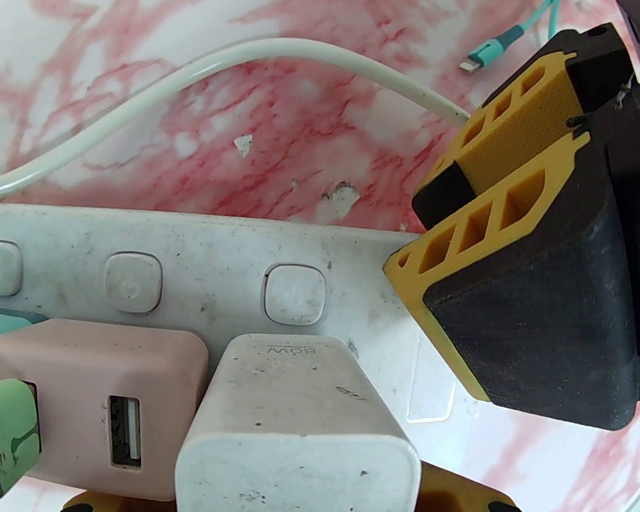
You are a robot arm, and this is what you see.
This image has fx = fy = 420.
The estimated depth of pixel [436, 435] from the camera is 11.4 centimetres.
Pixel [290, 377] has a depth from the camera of 6.7 centimetres.
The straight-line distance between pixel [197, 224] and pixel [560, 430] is 18.4 centimetres.
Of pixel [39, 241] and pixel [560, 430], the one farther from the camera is pixel [560, 430].
